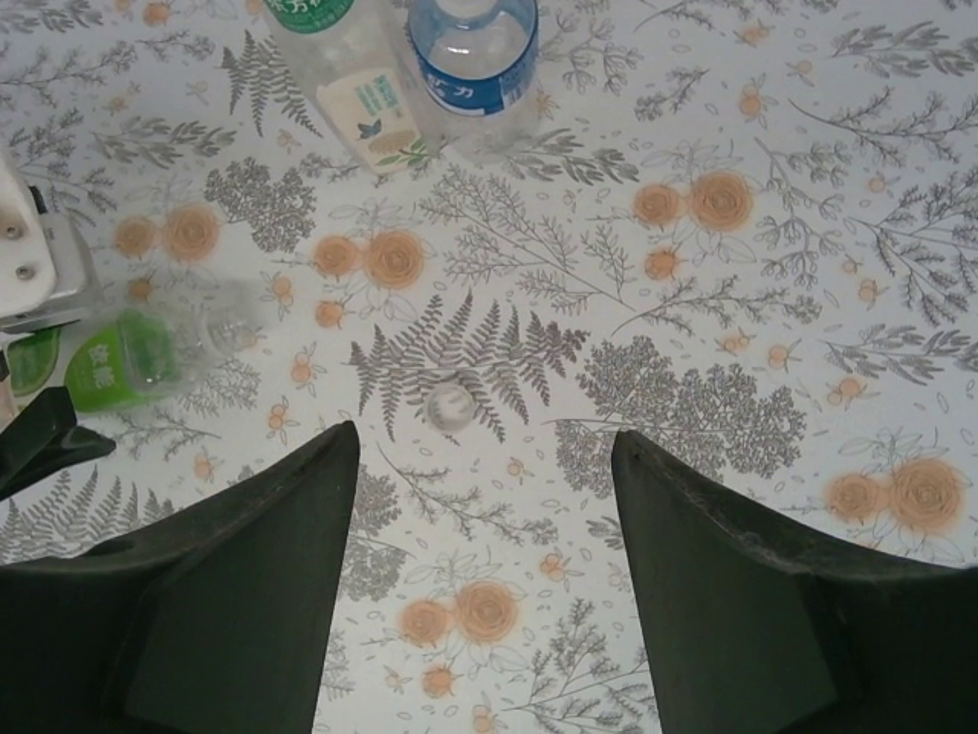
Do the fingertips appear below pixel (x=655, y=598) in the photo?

no

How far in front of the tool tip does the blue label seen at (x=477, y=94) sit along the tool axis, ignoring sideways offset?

21.8 centimeters

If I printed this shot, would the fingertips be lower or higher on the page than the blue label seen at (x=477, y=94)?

lower

